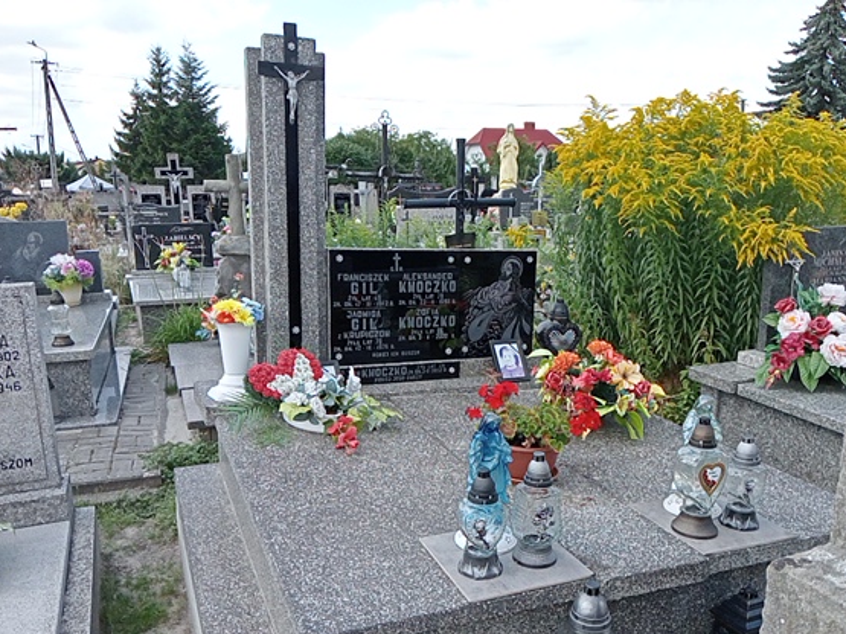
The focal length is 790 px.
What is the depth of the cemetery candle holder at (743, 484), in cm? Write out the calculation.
Edges: (746, 437), (738, 531)
Actual size: about 27.3 cm
Size in the image = sqrt((746 - 738)^2 + (531 - 437)^2) = 94 px
Distance = focal length * actual size / size in the image = 790 * 27.3 / 94 = 229.4 cm
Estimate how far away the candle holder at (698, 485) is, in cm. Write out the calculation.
Edges: (707, 416), (691, 539)
Actual size: about 34.2 cm
Size in the image = sqrt((707 - 691)^2 + (539 - 416)^2) = 124 px
Distance = focal length * actual size / size in the image = 790 * 34.2 / 124 = 217.9 cm
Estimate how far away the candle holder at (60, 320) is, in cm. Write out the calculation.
Edges: (56, 293), (63, 347)
Actual size: about 30.9 cm
Size in the image = sqrt((63 - 56)^2 + (347 - 293)^2) = 54 px
Distance = focal length * actual size / size in the image = 790 * 30.9 / 54 = 452.1 cm
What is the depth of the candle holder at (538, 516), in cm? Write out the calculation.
Edges: (535, 451), (535, 569)
Actual size: about 29.5 cm
Size in the image = 569 - 451 = 118 px
Distance = focal length * actual size / size in the image = 790 * 29.5 / 118 = 197.5 cm
